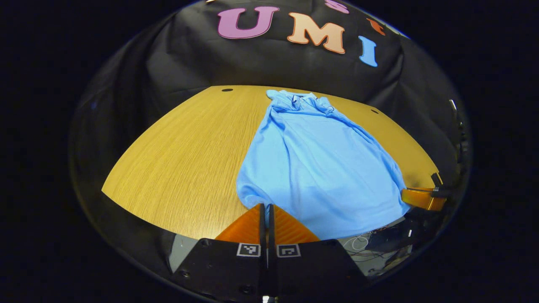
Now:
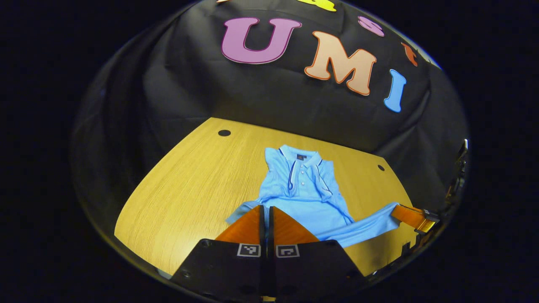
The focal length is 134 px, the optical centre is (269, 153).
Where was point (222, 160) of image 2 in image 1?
[232, 101]
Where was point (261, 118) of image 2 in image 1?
[257, 78]
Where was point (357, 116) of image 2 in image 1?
[340, 69]
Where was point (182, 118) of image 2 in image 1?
[185, 90]
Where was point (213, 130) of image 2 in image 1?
[214, 91]
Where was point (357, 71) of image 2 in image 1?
[330, 37]
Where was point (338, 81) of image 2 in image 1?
[316, 43]
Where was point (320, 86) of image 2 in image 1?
[302, 49]
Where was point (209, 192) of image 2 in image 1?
[224, 115]
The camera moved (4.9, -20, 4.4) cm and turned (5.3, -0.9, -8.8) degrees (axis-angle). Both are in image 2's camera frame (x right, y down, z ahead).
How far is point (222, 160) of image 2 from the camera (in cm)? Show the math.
Same point in image 1: (232, 101)
Lens distortion: too large to triangulate
Depth by eye ≈ 38.3 cm
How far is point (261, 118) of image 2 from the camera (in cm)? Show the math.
Same point in image 1: (257, 78)
Lens distortion: too large to triangulate
Depth by eye ≈ 57.6 cm
